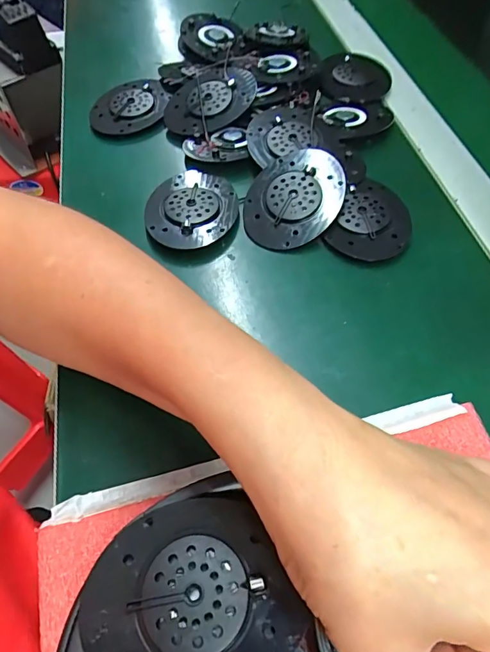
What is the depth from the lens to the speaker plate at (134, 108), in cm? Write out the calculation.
Edge pixels: (90, 126), (168, 92)
Real span across the line of sight ~ 7.8 cm
Span in pixels = sqrt((168 - 90)**2 + (126 - 92)**2) = 85 px
Focal length ~ 440 px
Depth = focal length * real span / span in pixels = 440 * 7.8 / 85 = 40.4 cm
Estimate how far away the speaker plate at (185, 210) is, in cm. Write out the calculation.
Edge pixels: (144, 210), (239, 210)
Real span across the line of sight ~ 7.1 cm
Span in pixels = 239 - 144 = 95 px
Depth = focal length * real span / span in pixels = 440 * 7.1 / 95 = 32.9 cm
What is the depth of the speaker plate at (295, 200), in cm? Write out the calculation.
Edge pixels: (244, 199), (344, 199)
Real span across the line of sight ~ 7.4 cm
Span in pixels = 344 - 244 = 100 px
Depth = focal length * real span / span in pixels = 440 * 7.4 / 100 = 32.6 cm
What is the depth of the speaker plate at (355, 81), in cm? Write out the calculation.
Edge pixels: (319, 79), (391, 79)
Real span across the line of sight ~ 6.9 cm
Span in pixels = 391 - 319 = 72 px
Depth = focal length * real span / span in pixels = 440 * 6.9 / 72 = 42.2 cm
